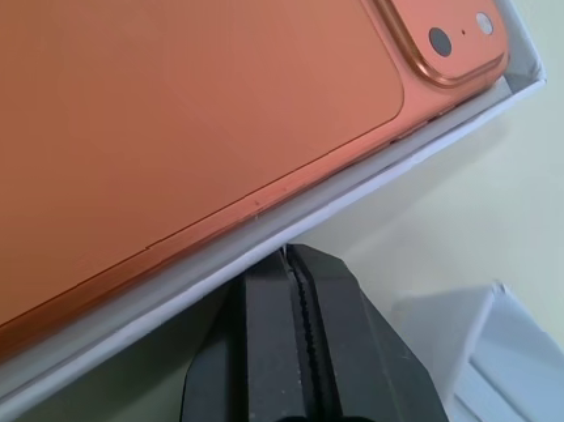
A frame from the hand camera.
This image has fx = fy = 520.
Find the distance between the spot at x=408, y=102 and the camera. -> about 4 in
Find the distance between the spot at x=193, y=133 and the camera. -> about 3 in
Find the distance between the spot at x=299, y=195 and the camera. -> about 3 in
Find the distance between the spot at x=484, y=103 and the camera. -> about 5 in
Find the distance between the spot at x=170, y=238 and the camera. -> about 3 in
Find the distance between the spot at x=264, y=109 and the camera. -> about 3 in
